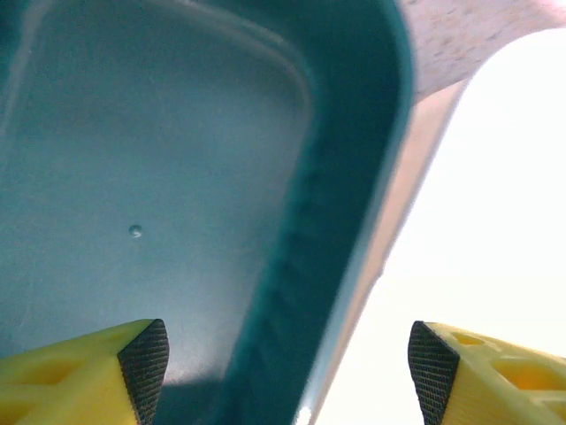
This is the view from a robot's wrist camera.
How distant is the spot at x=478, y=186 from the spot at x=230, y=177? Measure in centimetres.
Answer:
approx 14.4 cm
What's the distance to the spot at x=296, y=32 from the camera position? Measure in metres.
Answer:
Estimated at 0.154 m.
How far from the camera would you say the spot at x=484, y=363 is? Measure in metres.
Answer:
0.066 m from the camera.
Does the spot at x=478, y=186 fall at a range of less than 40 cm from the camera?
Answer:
Yes
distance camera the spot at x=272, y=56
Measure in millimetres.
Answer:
Depth: 164 mm.
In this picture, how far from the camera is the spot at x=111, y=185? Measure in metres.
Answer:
The spot at x=111, y=185 sits about 0.159 m away.
